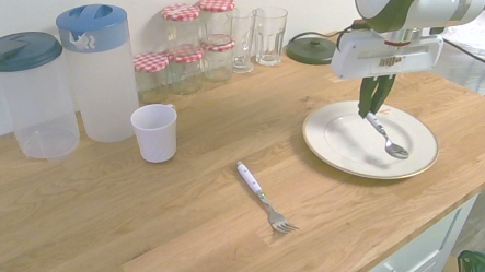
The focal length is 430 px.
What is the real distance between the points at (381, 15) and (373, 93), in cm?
25.3
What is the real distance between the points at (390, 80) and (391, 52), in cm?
6.2
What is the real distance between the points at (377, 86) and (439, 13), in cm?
22.8
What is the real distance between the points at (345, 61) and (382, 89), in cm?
11.8
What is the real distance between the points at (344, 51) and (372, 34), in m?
0.059
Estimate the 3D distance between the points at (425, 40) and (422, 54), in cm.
3.5
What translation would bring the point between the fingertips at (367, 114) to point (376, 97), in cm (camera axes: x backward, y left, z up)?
2.7, -0.7, 2.9
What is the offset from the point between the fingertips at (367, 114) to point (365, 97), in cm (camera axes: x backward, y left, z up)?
3.4, 1.6, 2.8
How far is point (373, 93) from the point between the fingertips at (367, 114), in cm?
5.6
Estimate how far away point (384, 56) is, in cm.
72.8
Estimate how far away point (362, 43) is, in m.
0.700
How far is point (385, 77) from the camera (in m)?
0.767
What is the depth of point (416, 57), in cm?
74.8
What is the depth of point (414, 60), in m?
0.751
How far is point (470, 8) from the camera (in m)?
0.563
